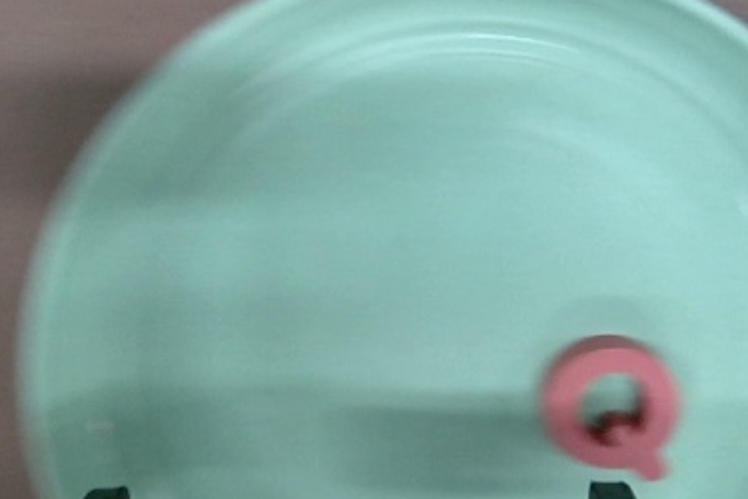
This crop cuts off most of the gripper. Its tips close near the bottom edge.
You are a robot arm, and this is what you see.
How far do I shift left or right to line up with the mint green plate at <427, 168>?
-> 1.5 cm right
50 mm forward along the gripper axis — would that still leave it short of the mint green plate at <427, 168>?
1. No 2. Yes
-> 1
